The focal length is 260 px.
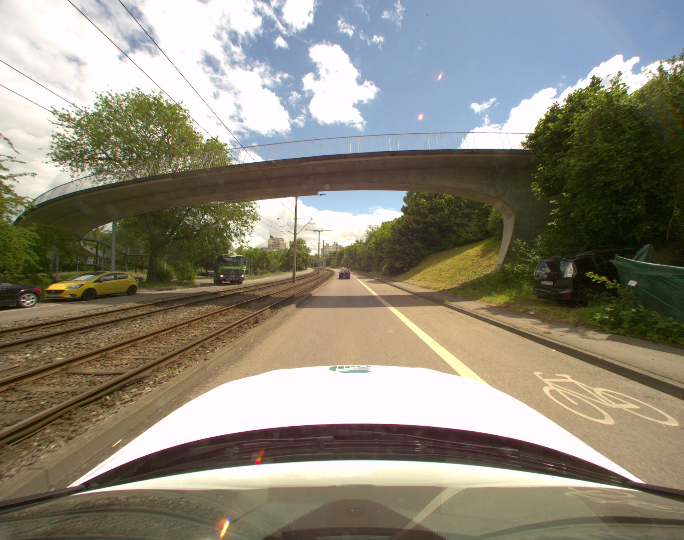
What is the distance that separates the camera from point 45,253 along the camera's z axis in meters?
15.9

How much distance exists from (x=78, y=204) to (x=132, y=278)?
8503mm

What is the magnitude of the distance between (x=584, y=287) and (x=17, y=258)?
27.8 meters

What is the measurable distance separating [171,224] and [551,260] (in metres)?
28.1

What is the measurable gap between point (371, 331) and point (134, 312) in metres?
9.19

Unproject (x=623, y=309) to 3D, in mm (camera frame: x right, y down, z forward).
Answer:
(5912, 875, 5475)

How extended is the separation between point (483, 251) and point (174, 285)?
2896 cm

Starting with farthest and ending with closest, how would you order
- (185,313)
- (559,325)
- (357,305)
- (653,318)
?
(357,305) → (185,313) → (559,325) → (653,318)

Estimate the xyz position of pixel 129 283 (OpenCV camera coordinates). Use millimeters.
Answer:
(-13074, 909, 15380)

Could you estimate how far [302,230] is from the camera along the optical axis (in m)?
28.5

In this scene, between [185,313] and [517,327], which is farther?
[185,313]

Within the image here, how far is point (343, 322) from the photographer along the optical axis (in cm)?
762

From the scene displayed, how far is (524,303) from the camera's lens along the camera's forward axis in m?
9.30

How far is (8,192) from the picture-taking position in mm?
14795

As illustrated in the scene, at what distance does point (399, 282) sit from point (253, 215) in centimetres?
1768

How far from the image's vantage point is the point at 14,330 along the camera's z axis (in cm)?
637

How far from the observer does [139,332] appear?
650 centimetres

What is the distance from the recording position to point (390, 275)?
36.3 meters

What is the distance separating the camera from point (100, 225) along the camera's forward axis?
24.6 meters

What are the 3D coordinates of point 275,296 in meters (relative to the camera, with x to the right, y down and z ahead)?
(-4.51, 1.73, 16.21)

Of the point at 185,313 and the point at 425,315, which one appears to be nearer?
the point at 425,315

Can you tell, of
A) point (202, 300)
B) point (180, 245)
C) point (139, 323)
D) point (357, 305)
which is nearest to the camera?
point (139, 323)

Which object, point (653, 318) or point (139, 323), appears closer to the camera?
point (653, 318)
